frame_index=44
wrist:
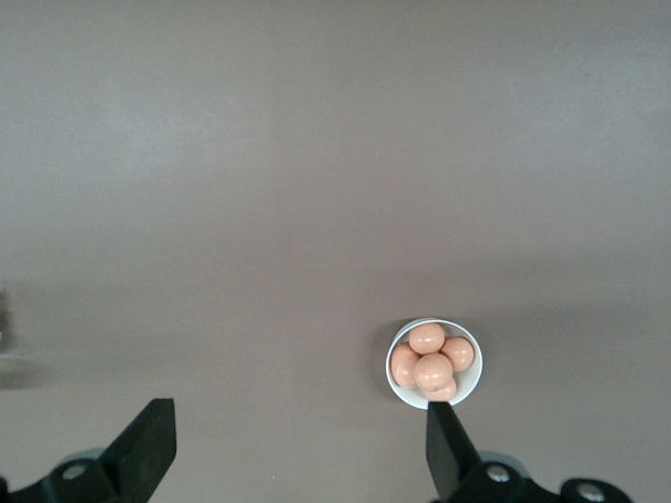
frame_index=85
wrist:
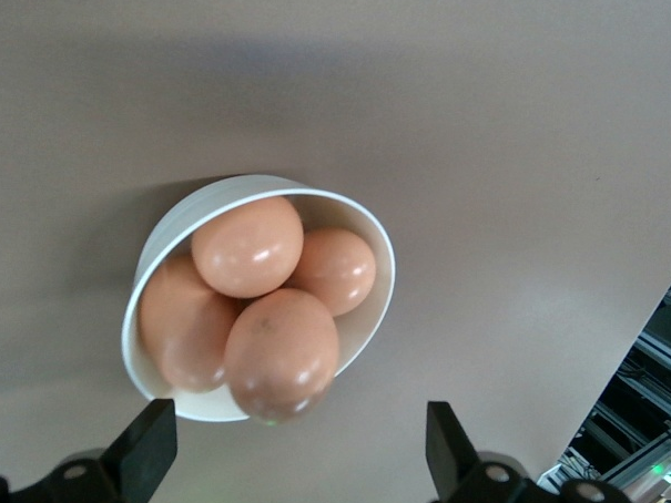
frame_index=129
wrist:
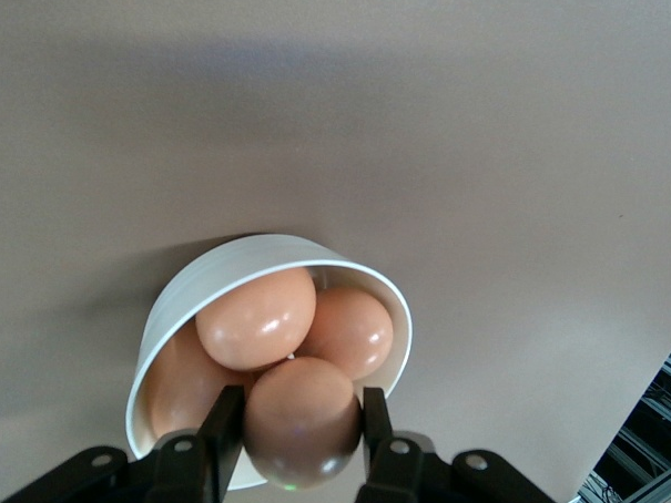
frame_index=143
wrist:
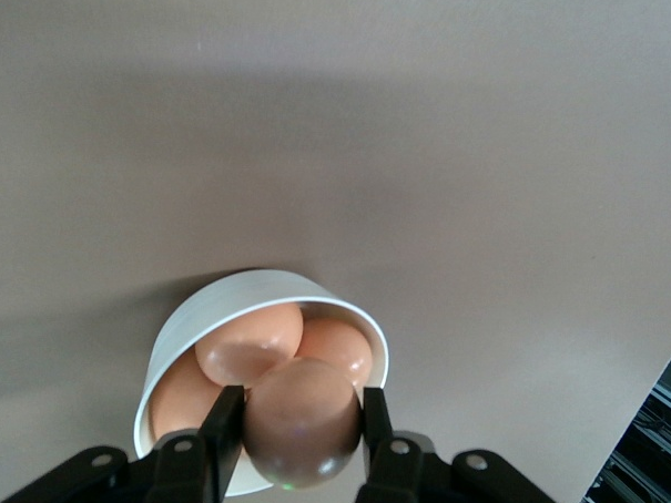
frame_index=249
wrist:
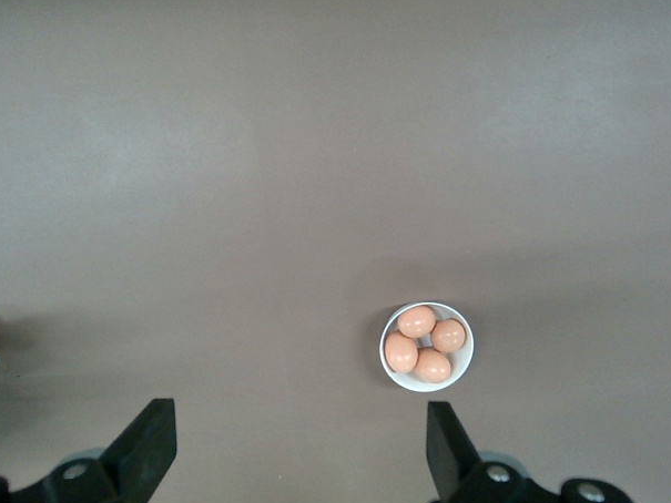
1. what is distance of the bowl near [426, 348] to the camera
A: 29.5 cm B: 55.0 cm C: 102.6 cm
B: 55.0 cm
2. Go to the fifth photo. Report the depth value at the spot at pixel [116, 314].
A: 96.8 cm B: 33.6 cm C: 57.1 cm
C: 57.1 cm
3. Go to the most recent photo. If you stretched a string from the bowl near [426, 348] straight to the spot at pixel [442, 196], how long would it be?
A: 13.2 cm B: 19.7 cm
B: 19.7 cm
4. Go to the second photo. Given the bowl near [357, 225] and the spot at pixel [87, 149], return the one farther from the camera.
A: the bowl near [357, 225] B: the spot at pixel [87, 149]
A: the bowl near [357, 225]
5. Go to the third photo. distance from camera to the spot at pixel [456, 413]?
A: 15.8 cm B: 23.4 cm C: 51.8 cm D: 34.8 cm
D: 34.8 cm
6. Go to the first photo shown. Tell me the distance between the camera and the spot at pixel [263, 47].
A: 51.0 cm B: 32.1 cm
A: 51.0 cm
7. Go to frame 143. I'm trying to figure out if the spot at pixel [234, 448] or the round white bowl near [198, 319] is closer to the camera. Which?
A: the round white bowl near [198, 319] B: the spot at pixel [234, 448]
B: the spot at pixel [234, 448]
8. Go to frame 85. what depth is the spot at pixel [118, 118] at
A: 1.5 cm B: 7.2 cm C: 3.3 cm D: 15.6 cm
D: 15.6 cm
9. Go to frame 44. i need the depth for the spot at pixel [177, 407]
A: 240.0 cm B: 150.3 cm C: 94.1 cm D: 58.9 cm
D: 58.9 cm
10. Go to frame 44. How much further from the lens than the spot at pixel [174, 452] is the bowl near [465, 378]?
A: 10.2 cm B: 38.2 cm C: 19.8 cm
B: 38.2 cm
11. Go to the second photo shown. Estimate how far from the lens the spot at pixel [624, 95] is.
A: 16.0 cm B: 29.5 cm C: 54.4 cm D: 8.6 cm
B: 29.5 cm
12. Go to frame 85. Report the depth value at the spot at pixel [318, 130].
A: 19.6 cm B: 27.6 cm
A: 19.6 cm
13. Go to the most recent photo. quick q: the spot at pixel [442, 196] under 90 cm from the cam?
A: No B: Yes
B: Yes
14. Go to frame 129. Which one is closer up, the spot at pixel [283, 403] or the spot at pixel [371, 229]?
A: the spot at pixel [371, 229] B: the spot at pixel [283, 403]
B: the spot at pixel [283, 403]
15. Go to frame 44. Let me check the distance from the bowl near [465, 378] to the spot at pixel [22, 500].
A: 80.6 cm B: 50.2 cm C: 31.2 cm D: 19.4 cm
B: 50.2 cm
